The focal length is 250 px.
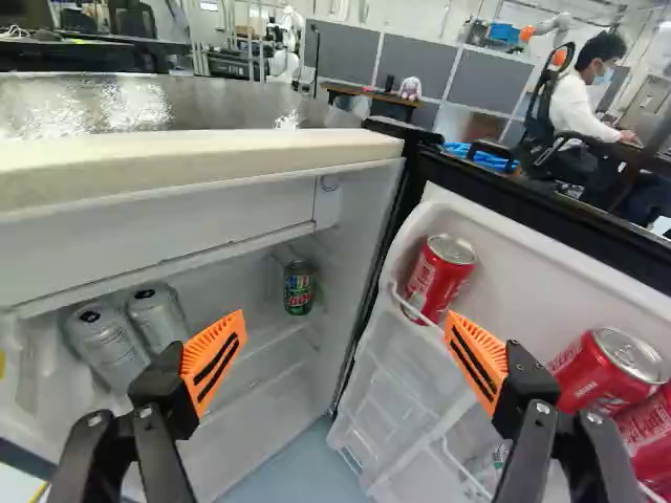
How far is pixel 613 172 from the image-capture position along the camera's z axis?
160.2cm

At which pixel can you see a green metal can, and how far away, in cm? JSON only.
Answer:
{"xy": [299, 288], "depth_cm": 50.8}

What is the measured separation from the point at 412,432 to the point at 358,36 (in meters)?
3.43

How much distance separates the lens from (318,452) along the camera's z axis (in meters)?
0.69

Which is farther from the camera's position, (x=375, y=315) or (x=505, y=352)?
(x=375, y=315)

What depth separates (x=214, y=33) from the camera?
177.57 inches

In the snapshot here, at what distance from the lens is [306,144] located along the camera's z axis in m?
0.21

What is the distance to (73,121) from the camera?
0.565ft

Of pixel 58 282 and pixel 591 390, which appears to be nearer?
pixel 591 390

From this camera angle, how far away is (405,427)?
1.314 feet

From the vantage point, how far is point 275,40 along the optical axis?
84.29 inches

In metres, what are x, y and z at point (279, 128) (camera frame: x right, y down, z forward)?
(-0.063, -0.125, 0.236)

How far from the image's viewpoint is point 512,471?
82 mm

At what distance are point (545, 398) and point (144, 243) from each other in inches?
13.21

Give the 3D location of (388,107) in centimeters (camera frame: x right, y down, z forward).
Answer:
(47.5, -170.7, 279.0)

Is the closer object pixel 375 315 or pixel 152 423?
pixel 152 423

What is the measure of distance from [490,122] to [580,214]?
365.9 cm

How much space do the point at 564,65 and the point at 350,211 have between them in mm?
2245
